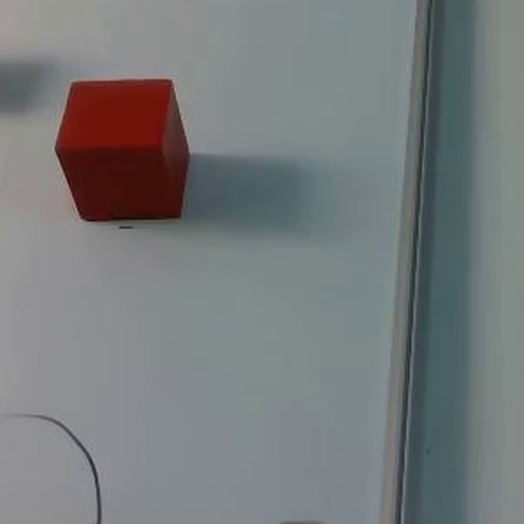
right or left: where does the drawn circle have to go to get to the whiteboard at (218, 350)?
right
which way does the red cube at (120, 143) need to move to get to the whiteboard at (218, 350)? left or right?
right
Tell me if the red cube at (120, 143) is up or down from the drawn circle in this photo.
up
